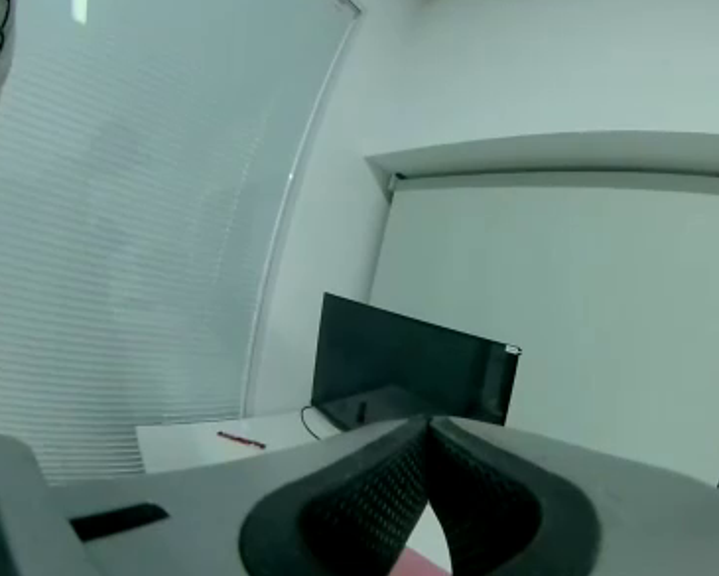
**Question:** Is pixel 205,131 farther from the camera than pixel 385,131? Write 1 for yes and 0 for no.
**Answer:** 0

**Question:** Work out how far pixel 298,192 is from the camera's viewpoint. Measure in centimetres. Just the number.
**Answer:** 107.2

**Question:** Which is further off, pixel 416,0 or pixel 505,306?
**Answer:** pixel 416,0

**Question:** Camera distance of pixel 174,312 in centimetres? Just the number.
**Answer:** 89.1

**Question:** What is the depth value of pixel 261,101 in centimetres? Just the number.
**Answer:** 92.3

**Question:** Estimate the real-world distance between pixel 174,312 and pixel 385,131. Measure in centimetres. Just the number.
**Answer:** 103.1

